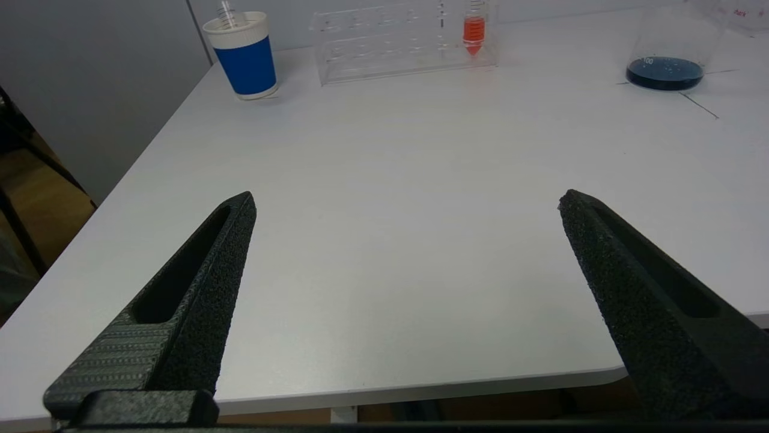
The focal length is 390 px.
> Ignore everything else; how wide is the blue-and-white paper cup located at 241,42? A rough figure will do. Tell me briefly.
The blue-and-white paper cup located at 241,42 measures 0.07 m across.
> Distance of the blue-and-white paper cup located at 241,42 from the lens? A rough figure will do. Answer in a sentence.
Relative to the camera, the blue-and-white paper cup located at 241,42 sits at a depth of 0.47 m.
